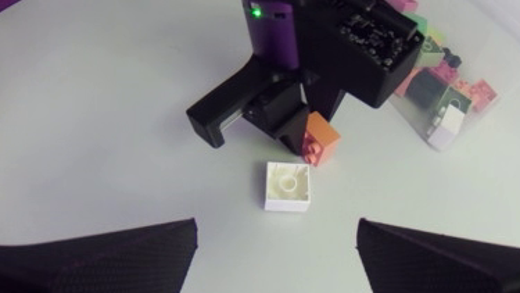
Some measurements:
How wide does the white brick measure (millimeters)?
33 millimetres.
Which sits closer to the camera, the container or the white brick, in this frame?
The container.
